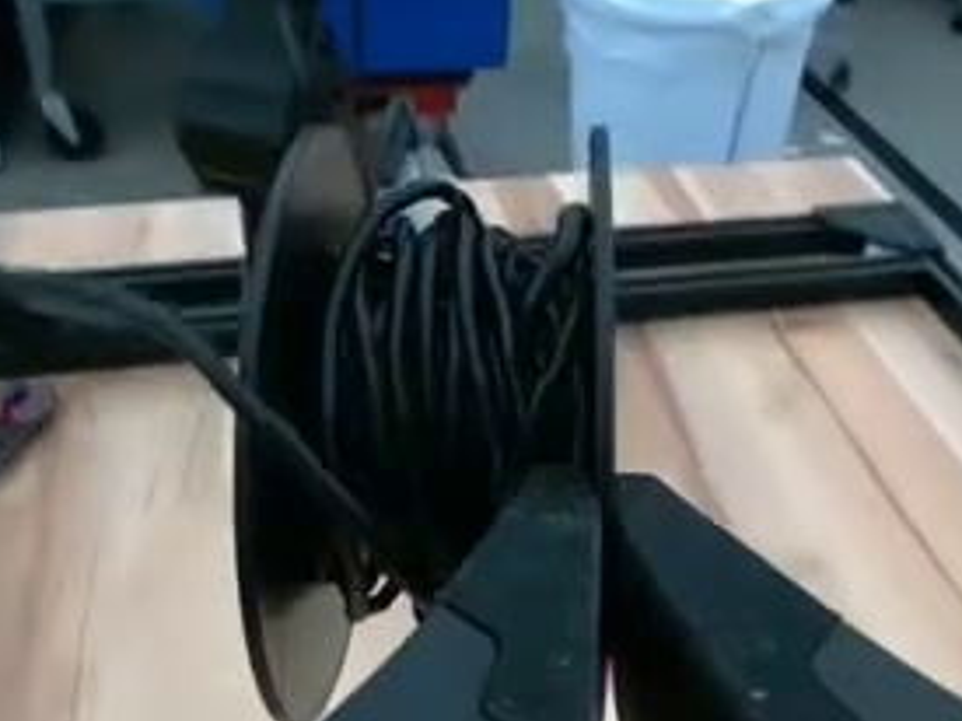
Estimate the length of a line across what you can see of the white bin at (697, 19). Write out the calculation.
Physical size ≈ 38.7 cm
Edges: (564, 47), (812, 35)
Apparent size = √((812 − 564)² + (47 − 35)²) = 248 px
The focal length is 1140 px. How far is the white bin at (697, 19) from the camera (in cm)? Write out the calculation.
Depth = focal length × physical size ÷ apparent size = 1140 × 38.7 ÷ 248 = 177.9 cm
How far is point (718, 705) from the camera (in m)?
0.07
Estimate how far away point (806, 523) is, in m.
0.51
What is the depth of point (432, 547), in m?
0.12
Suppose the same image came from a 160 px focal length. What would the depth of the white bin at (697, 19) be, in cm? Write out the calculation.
Depth = focal length × physical size ÷ apparent size = 160 × 38.7 ÷ 248 = 25.0 cm
